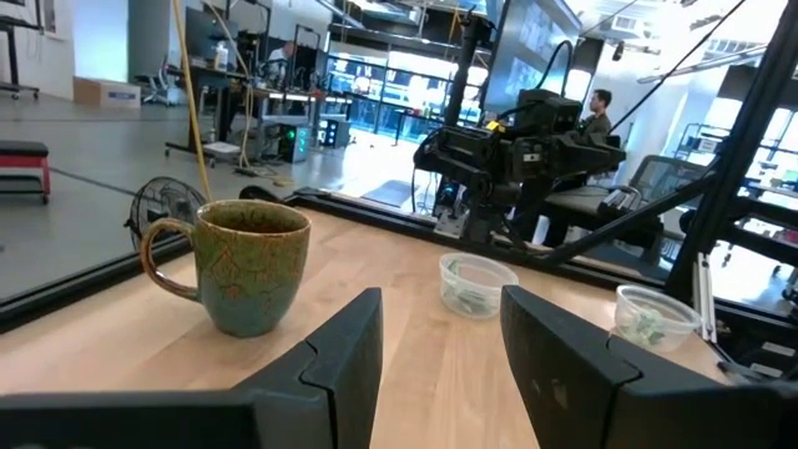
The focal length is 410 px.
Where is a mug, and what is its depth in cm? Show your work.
Pixel: (247, 235)
Edge pixels: (143, 241), (299, 280)
Size in the image = sqrt((299 - 143)^2 + (280 - 241)^2) = 161 px
Real size ≈ 14.6 cm
Depth = focal length * real size / size in the image = 410 * 14.6 / 161 = 37.2 cm
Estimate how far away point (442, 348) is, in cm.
44.6
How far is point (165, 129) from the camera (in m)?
5.476
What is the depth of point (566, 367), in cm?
7.2
